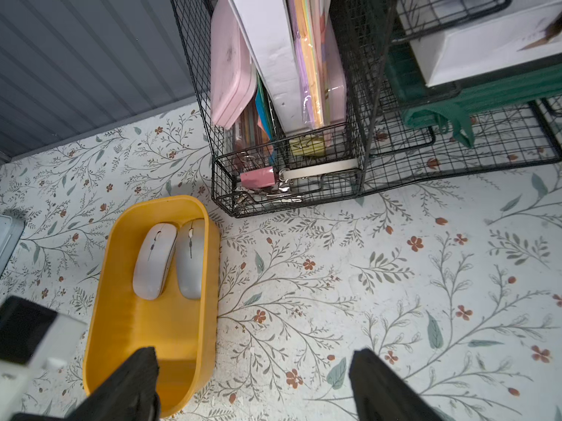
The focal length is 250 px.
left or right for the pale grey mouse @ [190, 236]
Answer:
left
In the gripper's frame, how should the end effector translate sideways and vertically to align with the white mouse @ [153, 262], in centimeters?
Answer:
left by 15.6 cm and down by 13.6 cm
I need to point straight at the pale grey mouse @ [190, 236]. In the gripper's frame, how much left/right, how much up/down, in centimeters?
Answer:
left by 9.9 cm and down by 10.1 cm
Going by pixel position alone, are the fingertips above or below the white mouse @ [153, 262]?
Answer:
below
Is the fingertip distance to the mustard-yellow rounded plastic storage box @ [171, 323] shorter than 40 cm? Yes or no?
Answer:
yes
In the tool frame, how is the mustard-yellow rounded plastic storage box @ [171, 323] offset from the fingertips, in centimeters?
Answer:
left by 12.7 cm, down by 20.5 cm and forward by 20.2 cm
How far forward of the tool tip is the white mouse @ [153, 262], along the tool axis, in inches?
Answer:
9.7 in
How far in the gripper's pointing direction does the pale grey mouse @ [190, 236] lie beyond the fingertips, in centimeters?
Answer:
25.9 cm
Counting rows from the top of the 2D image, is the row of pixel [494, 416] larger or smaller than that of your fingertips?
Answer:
larger
